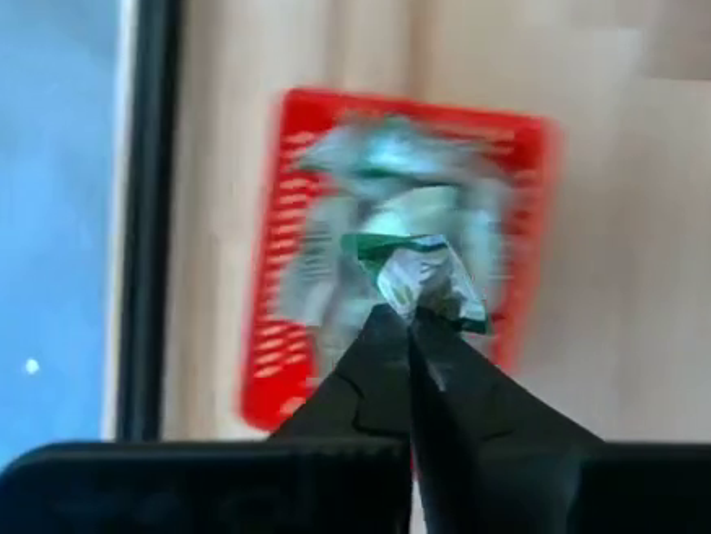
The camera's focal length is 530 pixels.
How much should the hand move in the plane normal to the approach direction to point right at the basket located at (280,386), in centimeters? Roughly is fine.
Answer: The in-plane displacement from the gripper axis to the basket located at (280,386) amounts to 5cm left and 9cm down.
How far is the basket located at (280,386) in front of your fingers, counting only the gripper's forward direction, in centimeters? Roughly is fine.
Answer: 12cm in the pointing direction.
